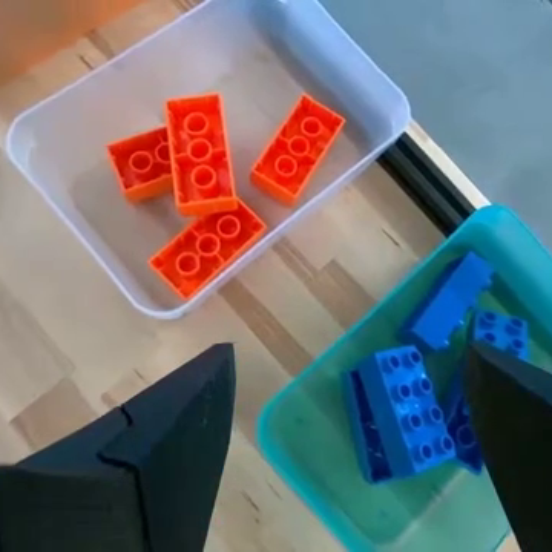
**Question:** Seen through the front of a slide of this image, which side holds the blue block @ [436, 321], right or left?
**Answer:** right

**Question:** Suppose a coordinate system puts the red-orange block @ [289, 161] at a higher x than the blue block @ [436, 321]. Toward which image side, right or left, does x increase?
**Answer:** left

